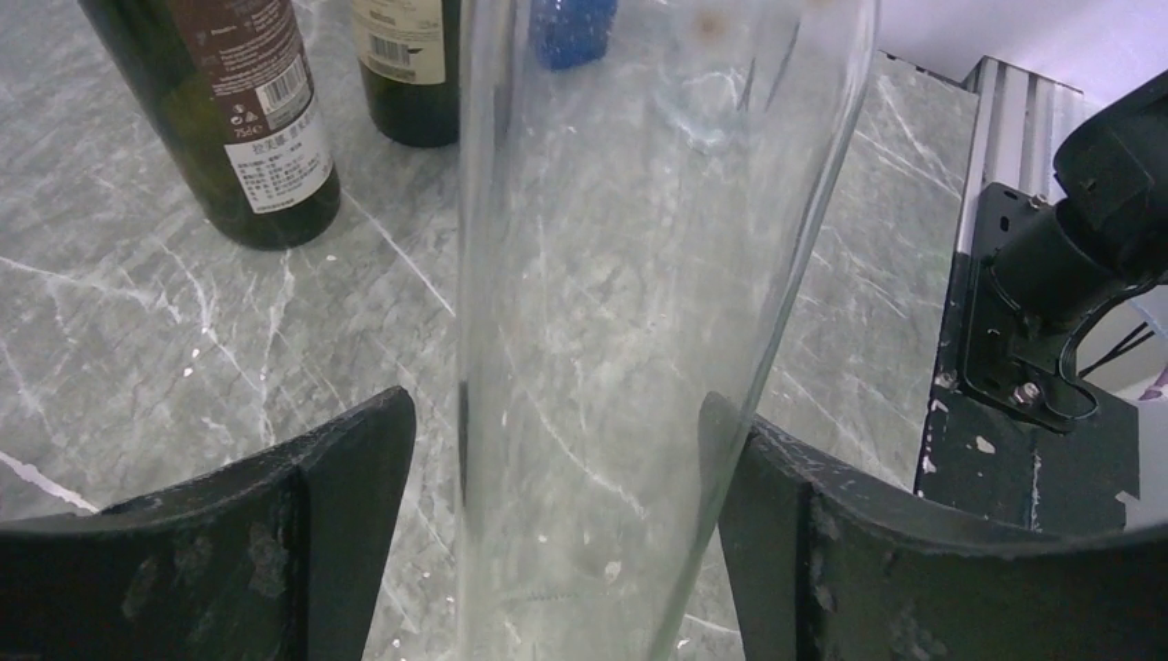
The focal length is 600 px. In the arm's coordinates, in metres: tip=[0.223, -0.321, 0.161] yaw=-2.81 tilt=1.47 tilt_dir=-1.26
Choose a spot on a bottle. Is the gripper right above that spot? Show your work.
Bottle: at (208, 54)
Spot straight below the gripper: (525, 547)
Gap right in the image ≈ -0.140 m
Gap up in the image ≈ 0.149 m
Image right, in the arm's axes = (cos(yaw), sin(yaw)) = (cos(-2.81), sin(-2.81)) = (-0.946, -0.326)
Image up, in the arm's axes = (-sin(yaw), cos(yaw)) = (0.326, -0.946)
Move = gap right × image right + gap up × image up = -0.140 × (-0.946, -0.326) + 0.149 × (0.326, -0.946) = (0.181, -0.095) m
Target = tip + move = (0.223, -0.321) + (0.181, -0.095) = (0.404, -0.416) m
Distance to move = √(0.181² + (-0.095)²) = 0.204 m
Lined up (within 0.02 m)? 0.204 ≥ 0.02, so no
